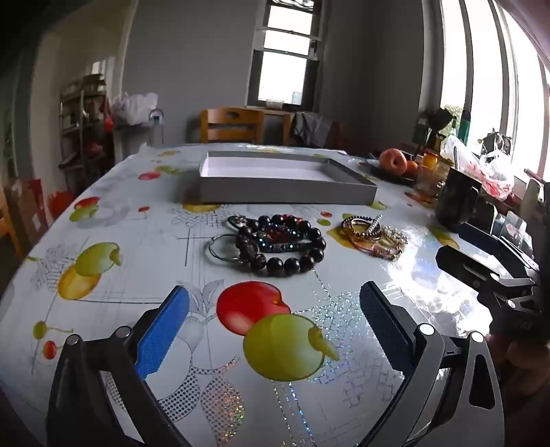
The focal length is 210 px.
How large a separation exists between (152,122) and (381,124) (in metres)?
1.490

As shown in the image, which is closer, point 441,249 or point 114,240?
point 441,249

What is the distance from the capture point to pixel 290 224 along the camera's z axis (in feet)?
0.757

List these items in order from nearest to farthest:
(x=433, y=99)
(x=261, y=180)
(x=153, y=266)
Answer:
(x=153, y=266) → (x=261, y=180) → (x=433, y=99)

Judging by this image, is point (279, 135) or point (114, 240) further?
point (279, 135)

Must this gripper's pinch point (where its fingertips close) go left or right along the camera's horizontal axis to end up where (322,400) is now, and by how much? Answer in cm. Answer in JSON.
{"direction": "right", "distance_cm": 2.7}

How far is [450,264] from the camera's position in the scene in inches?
4.29

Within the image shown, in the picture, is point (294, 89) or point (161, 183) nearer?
point (161, 183)

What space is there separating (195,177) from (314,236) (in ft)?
0.901

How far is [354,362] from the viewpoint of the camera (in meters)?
0.112

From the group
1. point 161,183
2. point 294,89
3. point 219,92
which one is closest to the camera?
point 161,183

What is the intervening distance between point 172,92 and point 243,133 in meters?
0.599

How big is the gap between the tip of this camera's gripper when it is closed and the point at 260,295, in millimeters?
36

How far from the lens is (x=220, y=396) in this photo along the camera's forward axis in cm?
8.7

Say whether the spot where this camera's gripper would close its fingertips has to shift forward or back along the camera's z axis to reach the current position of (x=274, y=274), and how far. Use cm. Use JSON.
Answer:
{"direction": "forward", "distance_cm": 5.1}

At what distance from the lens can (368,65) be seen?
1.193m

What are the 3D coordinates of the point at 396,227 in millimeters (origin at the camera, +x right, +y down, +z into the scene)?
(188, 1, 292)

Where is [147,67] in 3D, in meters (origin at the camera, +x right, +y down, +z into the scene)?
(-0.865, -1.088, 0.928)

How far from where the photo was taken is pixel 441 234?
0.297 metres

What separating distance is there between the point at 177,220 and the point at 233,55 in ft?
4.719

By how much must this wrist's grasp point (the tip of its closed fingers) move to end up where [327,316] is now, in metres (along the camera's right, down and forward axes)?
(0.039, 0.032, 0.016)

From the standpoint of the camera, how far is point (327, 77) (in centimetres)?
126.4

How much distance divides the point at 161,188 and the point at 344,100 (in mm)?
1577

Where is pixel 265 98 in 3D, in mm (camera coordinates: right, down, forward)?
(-70, -958, 1369)

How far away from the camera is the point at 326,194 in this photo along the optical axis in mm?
321

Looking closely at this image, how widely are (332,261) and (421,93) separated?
129.7 centimetres

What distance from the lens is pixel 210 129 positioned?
3.982ft
